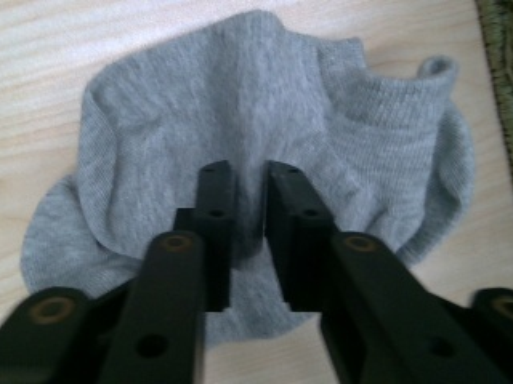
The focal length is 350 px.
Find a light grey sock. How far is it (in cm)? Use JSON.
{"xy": [249, 93], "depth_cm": 11.1}
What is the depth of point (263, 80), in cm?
11.1
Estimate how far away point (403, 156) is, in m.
0.12
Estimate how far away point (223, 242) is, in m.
0.08
